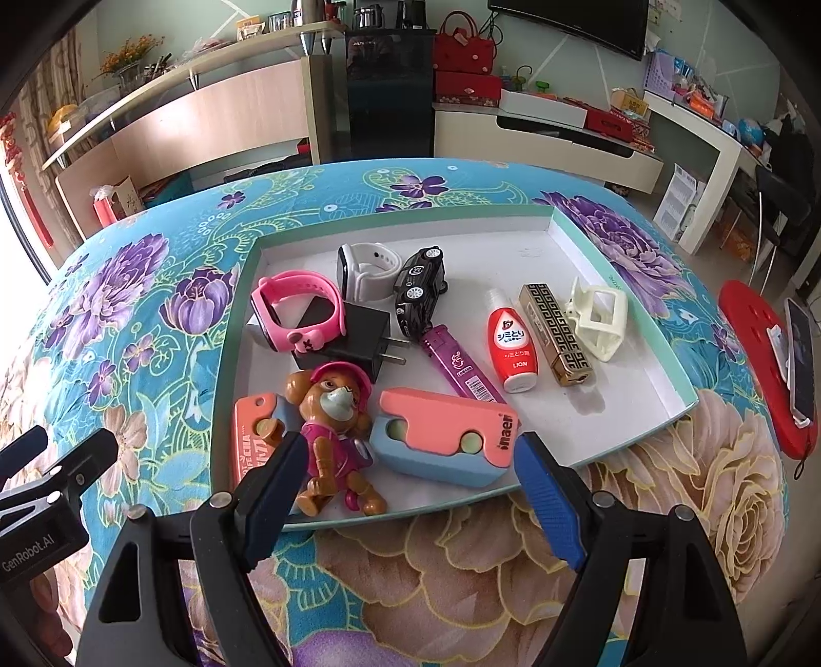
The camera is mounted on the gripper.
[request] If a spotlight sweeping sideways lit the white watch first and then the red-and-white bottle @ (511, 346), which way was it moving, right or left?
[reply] right
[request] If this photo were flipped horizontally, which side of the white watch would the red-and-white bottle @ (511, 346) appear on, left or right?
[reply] left
